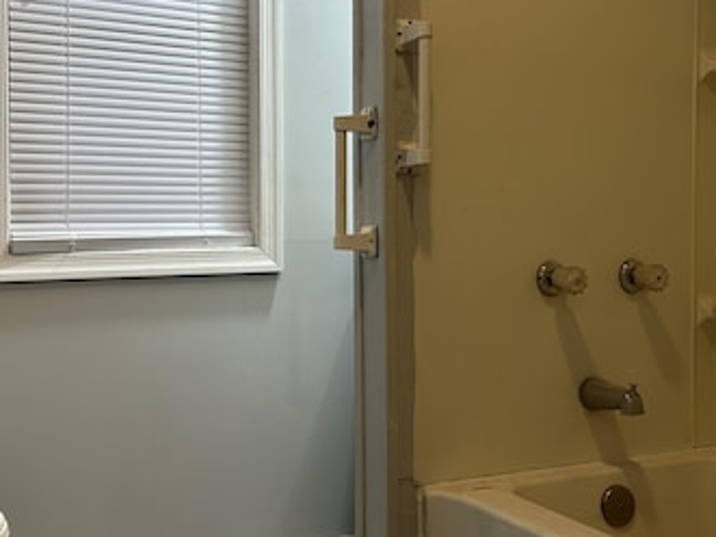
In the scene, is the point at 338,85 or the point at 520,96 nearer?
the point at 520,96

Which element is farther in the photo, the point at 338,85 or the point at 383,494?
the point at 338,85

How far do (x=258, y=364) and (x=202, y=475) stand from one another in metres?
0.34

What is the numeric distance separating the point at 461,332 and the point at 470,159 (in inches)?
14.2

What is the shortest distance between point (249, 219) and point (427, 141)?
39.6 inches

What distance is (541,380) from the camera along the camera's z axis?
2111 mm

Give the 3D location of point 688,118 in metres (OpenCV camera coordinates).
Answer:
(0.78, -0.35, 2.27)

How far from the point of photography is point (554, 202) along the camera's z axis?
2.12 metres

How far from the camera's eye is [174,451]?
2679 mm

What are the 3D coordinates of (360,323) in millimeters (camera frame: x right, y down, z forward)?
(5, 116, 2073)

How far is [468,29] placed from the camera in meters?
2.00

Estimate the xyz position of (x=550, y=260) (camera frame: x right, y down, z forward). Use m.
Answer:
(0.42, -0.02, 2.11)

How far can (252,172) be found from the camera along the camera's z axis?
110 inches

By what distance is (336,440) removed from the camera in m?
2.92

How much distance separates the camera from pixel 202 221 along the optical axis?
2740 millimetres

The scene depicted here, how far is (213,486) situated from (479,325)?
3.49ft

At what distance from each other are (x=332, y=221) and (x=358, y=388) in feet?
2.86

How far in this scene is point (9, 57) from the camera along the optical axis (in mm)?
2464

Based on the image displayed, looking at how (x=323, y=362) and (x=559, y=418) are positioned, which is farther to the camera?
(x=323, y=362)

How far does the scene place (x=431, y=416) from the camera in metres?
2.01

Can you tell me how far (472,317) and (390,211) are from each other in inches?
11.5
